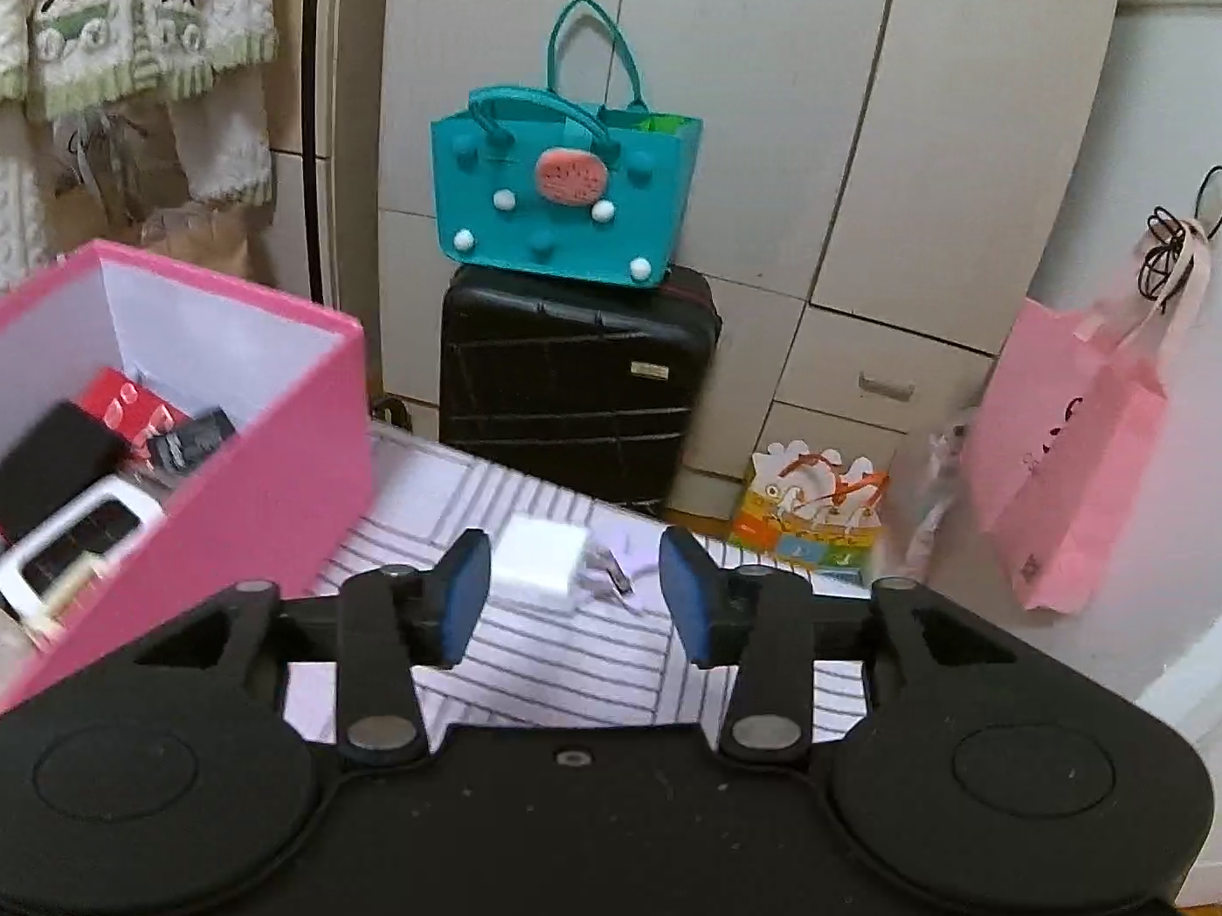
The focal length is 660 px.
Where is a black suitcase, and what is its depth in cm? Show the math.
Location: (573, 388)
Edge pixels: (441, 323), (700, 402)
Apparent size = √((700 - 441)² + (402 - 323)²) = 271 px
Real size ≈ 35.4 cm
Distance from the camera = focal length × real size / apparent size = 660 × 35.4 / 271 = 86.2 cm
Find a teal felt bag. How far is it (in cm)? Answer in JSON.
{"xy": [564, 196], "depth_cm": 74.1}
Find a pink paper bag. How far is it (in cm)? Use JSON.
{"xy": [1062, 458], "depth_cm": 55.7}
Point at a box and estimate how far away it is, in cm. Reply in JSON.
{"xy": [267, 458], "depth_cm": 22.5}
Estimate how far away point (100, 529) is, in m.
0.258
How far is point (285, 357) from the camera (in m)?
0.298
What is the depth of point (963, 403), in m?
0.977
